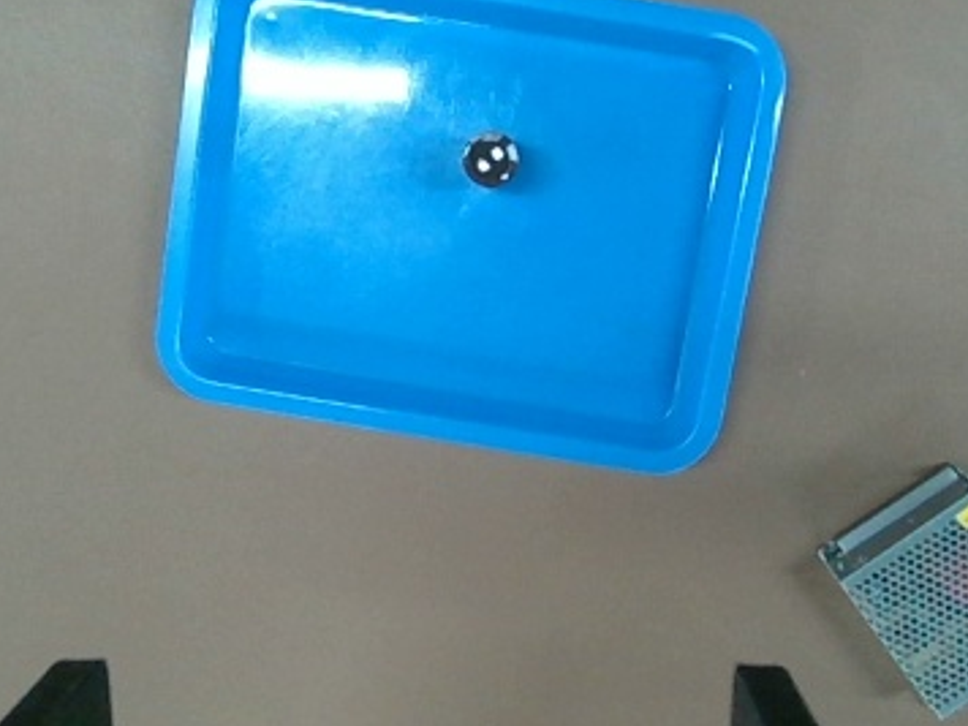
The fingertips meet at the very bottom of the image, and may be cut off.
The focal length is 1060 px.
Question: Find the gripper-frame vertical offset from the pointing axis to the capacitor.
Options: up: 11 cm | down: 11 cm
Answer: up: 11 cm

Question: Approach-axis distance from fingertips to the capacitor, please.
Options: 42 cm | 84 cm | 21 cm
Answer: 42 cm

